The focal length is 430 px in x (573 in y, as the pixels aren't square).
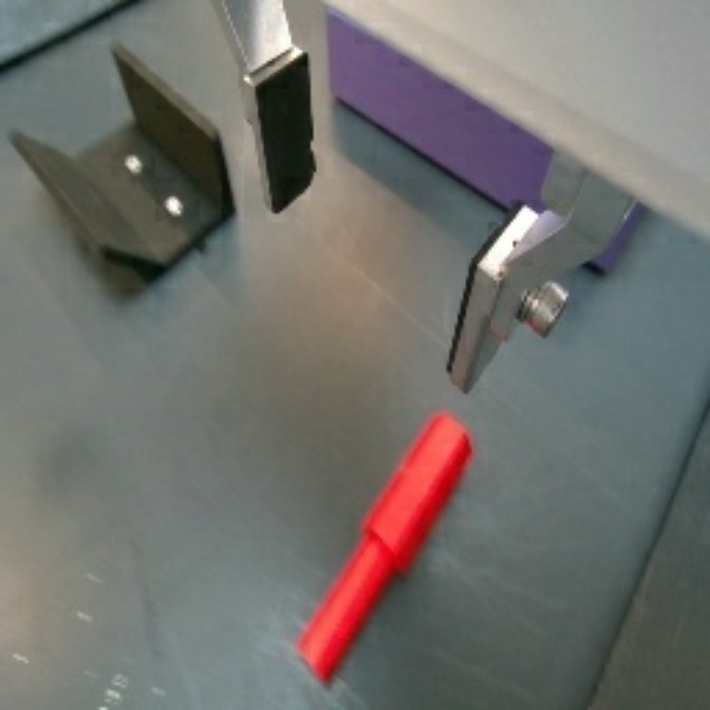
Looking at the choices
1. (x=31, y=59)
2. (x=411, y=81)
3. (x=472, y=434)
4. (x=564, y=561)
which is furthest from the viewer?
(x=31, y=59)

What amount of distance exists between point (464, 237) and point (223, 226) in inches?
6.31

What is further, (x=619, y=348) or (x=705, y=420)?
(x=619, y=348)

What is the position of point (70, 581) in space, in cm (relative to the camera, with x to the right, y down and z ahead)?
(-12.5, 7.7, 19.3)

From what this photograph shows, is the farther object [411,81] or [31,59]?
[31,59]

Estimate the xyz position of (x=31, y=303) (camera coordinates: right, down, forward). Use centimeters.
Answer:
(-19.4, -2.4, 26.4)

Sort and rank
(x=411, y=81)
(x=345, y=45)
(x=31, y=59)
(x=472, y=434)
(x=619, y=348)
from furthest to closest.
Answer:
(x=31, y=59) → (x=345, y=45) → (x=411, y=81) → (x=619, y=348) → (x=472, y=434)

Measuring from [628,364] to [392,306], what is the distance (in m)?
0.133

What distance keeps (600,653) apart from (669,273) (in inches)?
7.25

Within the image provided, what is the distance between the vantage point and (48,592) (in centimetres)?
19.1

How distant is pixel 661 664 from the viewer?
0.158 m

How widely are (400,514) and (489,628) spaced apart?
0.171 ft

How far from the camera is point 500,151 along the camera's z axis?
0.270 meters

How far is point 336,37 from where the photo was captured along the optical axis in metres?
0.317

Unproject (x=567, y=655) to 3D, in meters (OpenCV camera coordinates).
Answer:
(0.090, 0.093, 0.176)

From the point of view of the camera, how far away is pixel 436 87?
0.917 ft

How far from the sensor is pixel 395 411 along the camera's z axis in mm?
227

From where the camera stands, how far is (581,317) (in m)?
0.252

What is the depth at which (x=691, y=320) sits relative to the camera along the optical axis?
24.9 centimetres

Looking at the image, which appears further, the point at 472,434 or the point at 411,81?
the point at 411,81

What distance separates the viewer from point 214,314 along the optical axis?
0.844ft

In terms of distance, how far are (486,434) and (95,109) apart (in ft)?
1.178

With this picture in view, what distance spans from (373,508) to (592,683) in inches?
4.03
